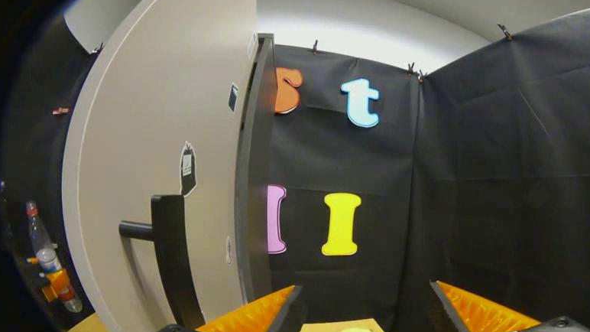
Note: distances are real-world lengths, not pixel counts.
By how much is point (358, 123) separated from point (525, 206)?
0.704m

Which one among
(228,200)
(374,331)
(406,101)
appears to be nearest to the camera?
(228,200)

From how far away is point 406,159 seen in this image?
946 millimetres

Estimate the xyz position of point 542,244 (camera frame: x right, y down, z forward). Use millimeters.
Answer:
(588, 222, 341)

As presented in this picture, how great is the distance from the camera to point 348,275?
0.896 metres

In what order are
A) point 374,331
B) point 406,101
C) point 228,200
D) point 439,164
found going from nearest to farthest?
1. point 228,200
2. point 374,331
3. point 439,164
4. point 406,101

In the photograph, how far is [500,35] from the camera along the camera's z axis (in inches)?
45.44

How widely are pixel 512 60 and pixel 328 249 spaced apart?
102.6cm

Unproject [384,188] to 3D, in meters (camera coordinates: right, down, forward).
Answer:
(0.355, 0.103, 0.933)

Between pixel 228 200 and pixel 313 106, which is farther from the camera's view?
pixel 313 106

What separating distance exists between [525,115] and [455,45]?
1.107m

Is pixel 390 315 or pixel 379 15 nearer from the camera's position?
pixel 390 315

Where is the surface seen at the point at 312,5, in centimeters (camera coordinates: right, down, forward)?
(1.8, -101.8, 111.9)

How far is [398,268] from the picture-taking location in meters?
0.897

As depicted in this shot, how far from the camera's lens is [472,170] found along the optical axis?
2.079ft

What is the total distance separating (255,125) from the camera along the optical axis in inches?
16.58

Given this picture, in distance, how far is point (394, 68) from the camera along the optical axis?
1.011 metres

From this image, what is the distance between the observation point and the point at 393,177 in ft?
3.076

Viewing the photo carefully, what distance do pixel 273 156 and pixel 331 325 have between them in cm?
72.7

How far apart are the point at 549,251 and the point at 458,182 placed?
41.5cm

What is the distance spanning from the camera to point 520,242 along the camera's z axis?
1.355ft

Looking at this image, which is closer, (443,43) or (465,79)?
(465,79)

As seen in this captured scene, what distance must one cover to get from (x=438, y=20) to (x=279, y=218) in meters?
1.726
